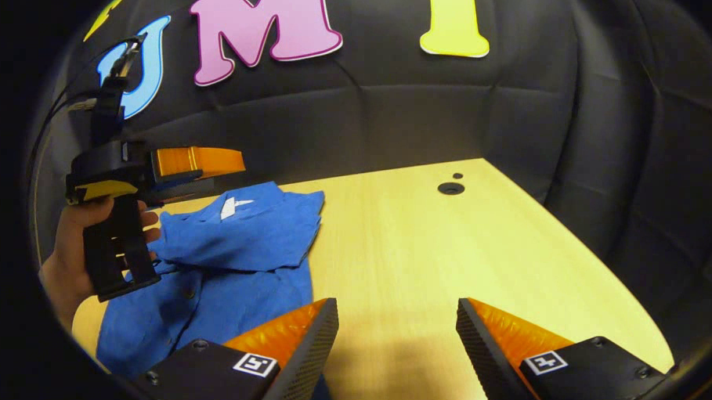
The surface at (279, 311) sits 26.8 cm from the camera.
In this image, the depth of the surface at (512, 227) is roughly 33.1 cm.
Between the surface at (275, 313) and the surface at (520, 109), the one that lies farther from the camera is the surface at (520, 109).
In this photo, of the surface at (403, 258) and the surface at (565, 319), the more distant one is the surface at (403, 258).
